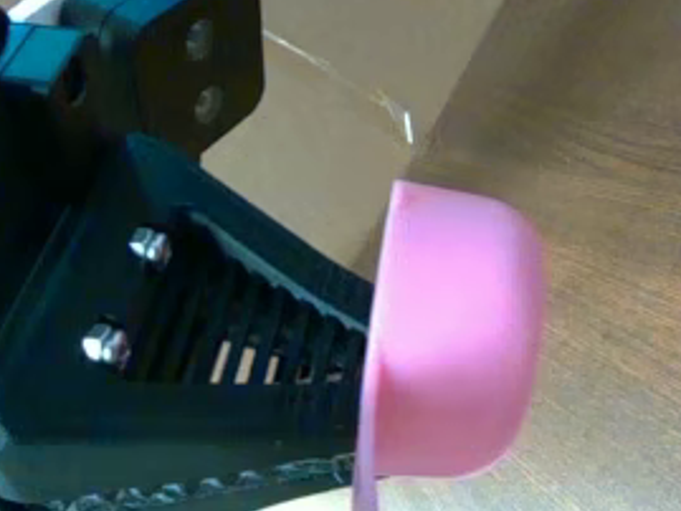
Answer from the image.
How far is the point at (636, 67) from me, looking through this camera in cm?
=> 54.2 cm
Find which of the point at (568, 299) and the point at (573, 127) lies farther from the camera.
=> the point at (573, 127)
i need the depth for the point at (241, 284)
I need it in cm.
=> 14.9 cm
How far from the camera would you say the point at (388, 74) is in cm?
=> 82.4 cm
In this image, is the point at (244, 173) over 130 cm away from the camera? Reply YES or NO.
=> NO
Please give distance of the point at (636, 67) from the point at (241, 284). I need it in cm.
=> 46.5 cm
